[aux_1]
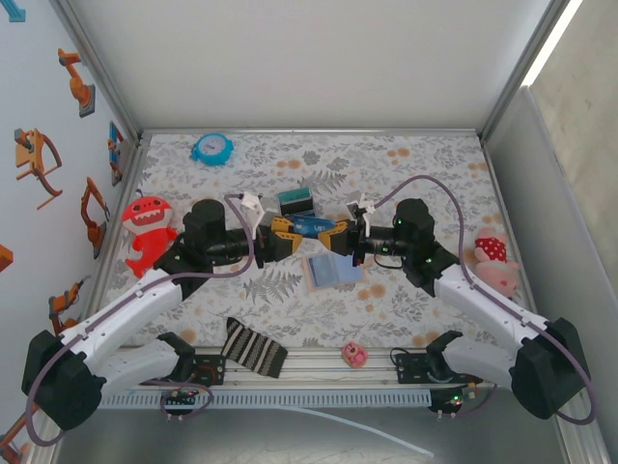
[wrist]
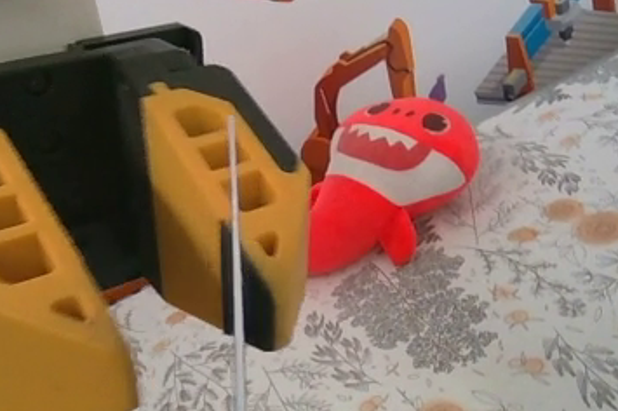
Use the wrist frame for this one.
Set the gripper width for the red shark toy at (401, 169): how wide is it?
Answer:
0.094 m
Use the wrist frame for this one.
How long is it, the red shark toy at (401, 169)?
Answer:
0.180 m
